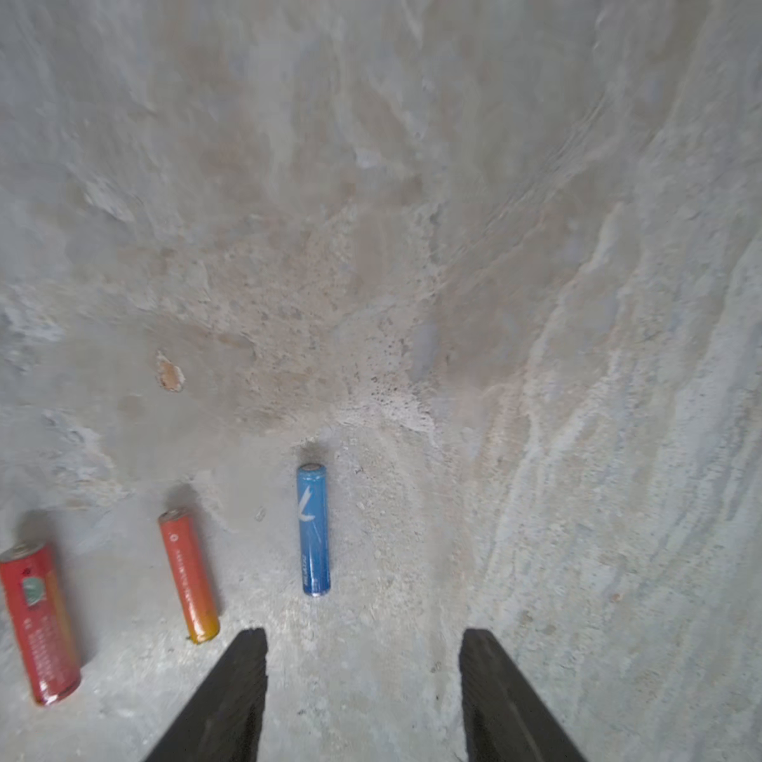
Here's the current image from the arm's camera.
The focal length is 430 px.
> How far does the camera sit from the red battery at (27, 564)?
About 13.3 cm.
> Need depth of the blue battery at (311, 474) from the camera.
Looks like 15.2 cm.
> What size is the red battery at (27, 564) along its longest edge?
around 5.0 cm
